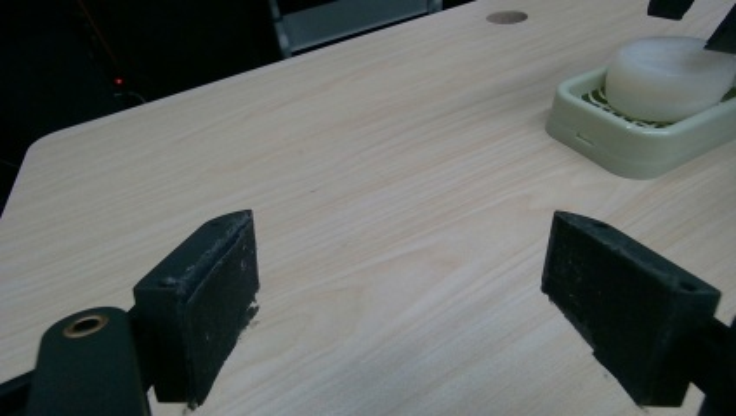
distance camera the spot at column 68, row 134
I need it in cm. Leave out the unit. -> 39.6
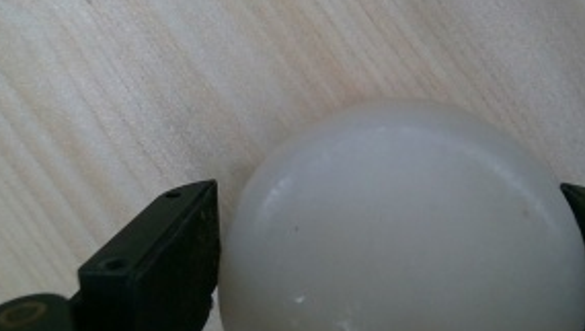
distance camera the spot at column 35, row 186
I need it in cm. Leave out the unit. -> 11.8
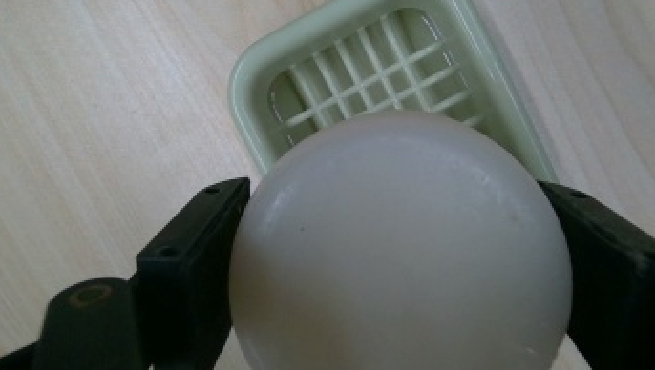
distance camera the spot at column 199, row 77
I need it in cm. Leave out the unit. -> 17.0
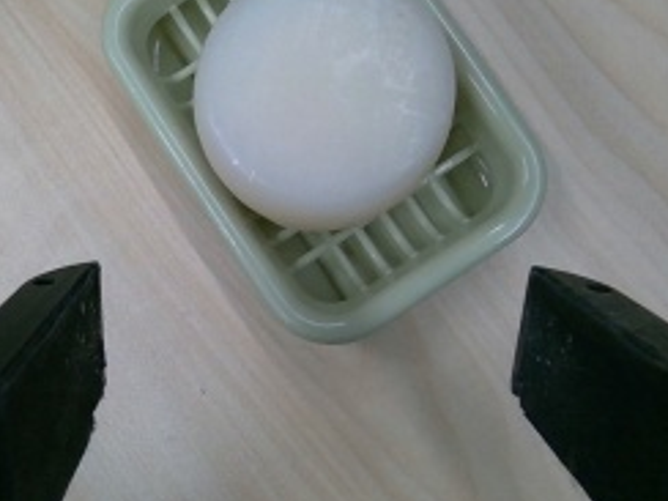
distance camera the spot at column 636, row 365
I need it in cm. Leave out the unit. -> 7.6
